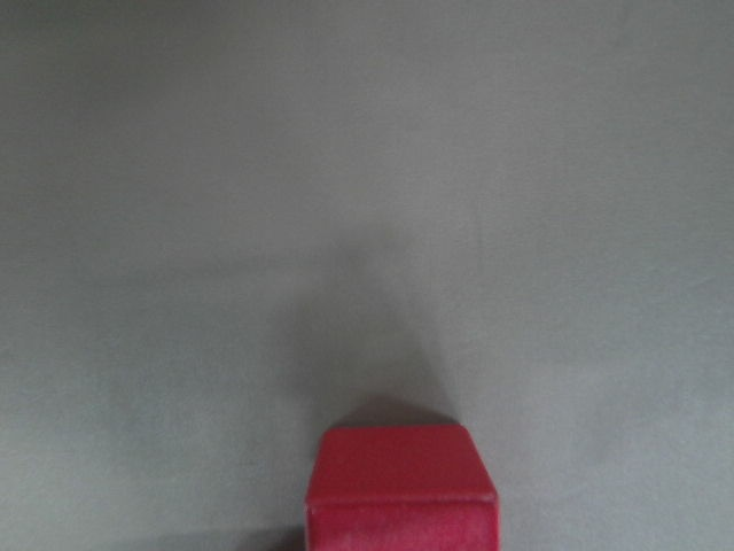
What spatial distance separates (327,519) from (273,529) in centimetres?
6.8

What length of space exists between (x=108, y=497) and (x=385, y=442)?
102 millimetres

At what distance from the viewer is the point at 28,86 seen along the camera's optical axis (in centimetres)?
17.4

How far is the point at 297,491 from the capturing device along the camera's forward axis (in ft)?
0.610

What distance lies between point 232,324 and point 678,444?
0.520 ft

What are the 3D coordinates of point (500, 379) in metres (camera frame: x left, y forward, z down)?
(-0.045, 0.182, 0.034)

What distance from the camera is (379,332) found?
0.593 ft

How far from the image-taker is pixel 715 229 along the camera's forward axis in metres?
0.176

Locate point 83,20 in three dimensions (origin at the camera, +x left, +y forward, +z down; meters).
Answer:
(0.092, 0.172, -0.084)

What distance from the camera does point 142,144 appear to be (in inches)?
6.91

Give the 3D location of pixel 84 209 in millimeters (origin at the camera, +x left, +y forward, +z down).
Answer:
(94, 177, -23)

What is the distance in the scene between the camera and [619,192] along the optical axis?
0.176 meters

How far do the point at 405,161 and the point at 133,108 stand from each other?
0.091m

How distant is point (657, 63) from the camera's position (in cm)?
17.2

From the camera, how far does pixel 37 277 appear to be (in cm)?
18.0

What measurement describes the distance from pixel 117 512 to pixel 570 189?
19.1cm

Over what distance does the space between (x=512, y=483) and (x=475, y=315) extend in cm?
6.1

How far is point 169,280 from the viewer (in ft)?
0.589
